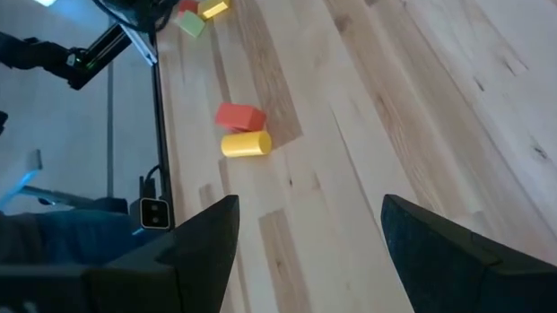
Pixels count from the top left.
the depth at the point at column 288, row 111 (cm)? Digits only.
37.7
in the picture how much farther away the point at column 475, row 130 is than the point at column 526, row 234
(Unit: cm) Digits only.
3.7
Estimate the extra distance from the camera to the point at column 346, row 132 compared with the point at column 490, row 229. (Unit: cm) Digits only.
9.1
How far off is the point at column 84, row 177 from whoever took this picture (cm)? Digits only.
223.1
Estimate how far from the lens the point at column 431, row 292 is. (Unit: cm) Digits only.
7.4
